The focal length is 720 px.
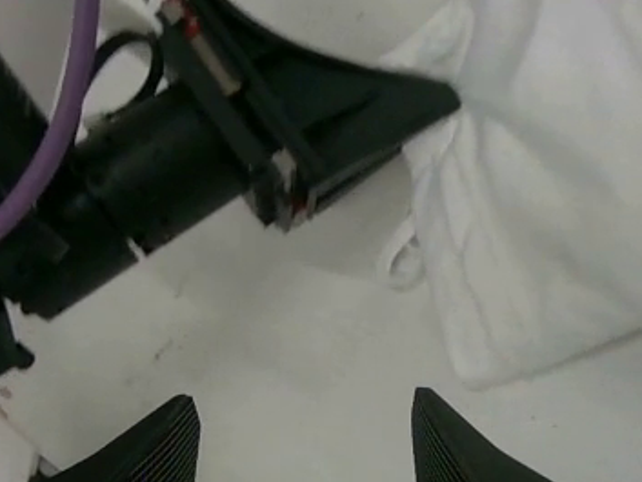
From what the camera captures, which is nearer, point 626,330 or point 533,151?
point 626,330

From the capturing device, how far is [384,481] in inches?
12.76

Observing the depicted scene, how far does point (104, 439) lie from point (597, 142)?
15.23 inches

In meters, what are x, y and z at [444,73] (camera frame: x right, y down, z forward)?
(0.060, -0.080, 0.355)

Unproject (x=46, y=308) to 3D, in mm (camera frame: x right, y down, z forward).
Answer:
(-114, 28, 295)

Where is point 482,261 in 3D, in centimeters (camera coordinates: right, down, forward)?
(7.1, 0.9, 31.5)

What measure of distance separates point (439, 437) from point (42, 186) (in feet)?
0.605

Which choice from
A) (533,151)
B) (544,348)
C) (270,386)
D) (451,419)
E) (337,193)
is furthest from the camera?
(270,386)

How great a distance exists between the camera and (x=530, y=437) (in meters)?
0.280

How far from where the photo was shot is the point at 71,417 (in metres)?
0.545

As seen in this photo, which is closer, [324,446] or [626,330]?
[626,330]

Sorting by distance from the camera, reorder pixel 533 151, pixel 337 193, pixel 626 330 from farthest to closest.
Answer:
pixel 337 193, pixel 533 151, pixel 626 330

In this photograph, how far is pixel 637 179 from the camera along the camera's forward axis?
27.5cm

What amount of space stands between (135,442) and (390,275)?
247 millimetres

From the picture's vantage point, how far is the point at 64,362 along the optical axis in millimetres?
571

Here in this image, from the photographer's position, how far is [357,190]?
1.246 ft

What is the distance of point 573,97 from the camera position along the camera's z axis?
11.91 inches

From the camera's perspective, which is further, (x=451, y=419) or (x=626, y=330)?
(x=626, y=330)

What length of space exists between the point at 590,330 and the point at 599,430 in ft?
0.126

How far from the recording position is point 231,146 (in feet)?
0.930

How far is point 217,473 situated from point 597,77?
289 millimetres

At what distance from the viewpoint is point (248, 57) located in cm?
30.5

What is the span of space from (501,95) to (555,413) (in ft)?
0.472
